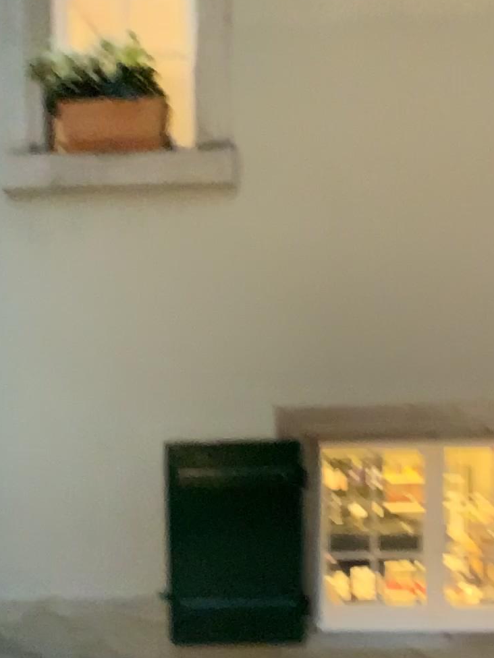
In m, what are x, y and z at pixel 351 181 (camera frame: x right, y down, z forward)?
(0.41, -0.58, 4.33)

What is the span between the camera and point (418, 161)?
430 centimetres

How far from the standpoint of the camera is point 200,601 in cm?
424

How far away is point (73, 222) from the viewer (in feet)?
14.4

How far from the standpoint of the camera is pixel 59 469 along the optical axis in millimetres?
4371

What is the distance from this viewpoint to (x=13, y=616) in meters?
4.33

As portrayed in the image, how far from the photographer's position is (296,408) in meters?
4.32

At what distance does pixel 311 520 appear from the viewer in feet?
14.7

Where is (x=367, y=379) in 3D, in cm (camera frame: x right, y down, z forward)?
(48, 20, 432)

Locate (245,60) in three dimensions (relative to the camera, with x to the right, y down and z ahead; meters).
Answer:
(0.00, -1.04, 4.35)

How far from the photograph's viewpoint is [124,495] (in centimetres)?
435

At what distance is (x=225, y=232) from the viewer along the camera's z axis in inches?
172
